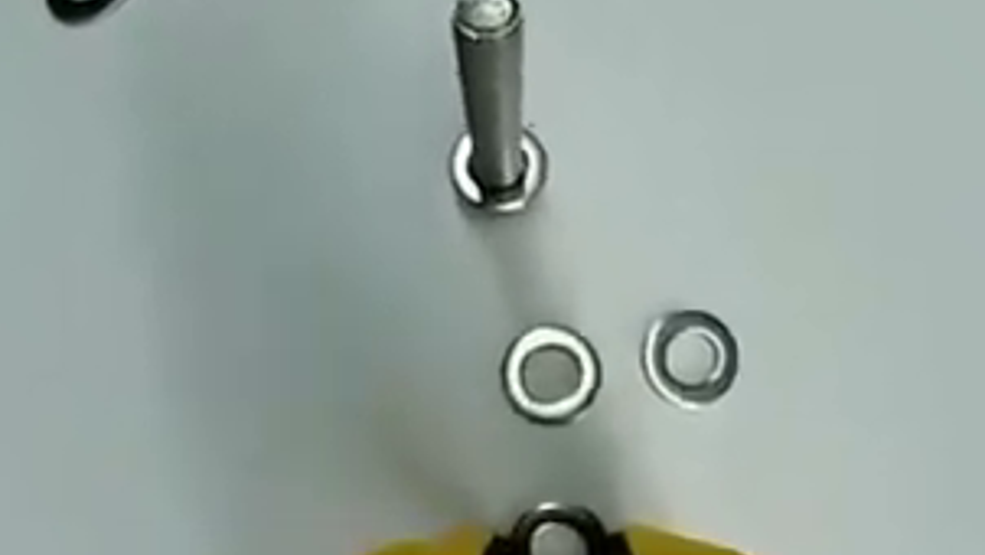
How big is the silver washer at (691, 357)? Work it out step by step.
True span ~ 1.9 cm
Edges: (691, 311), (691, 406)
Apparent span = 406 - 311 = 95 px
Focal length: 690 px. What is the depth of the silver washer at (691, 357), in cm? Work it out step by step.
Distance from the camera = focal length * true span / apparent span = 690 * 1.9 / 95 = 13.8 cm
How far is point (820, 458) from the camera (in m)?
0.128
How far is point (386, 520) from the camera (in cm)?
12.4
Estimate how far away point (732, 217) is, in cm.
14.3
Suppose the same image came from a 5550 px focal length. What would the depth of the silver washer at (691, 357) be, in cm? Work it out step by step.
Distance from the camera = focal length * true span / apparent span = 5550 * 1.9 / 95 = 111.0 cm
